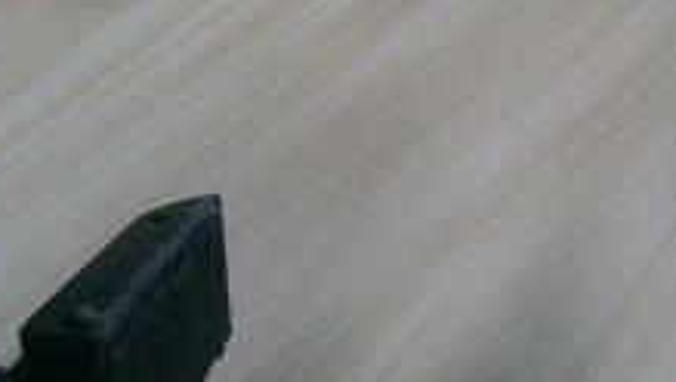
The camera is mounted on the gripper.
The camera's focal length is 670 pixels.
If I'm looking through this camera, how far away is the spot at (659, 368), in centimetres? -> Close to 13 centimetres.
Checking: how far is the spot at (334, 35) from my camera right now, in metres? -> 0.17 metres.
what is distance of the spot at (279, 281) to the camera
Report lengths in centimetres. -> Around 13 centimetres.
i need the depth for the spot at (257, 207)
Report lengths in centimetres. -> It's roughly 14 centimetres from the lens.
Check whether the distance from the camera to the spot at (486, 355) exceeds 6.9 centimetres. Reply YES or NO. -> YES
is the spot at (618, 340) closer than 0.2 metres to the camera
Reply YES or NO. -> YES
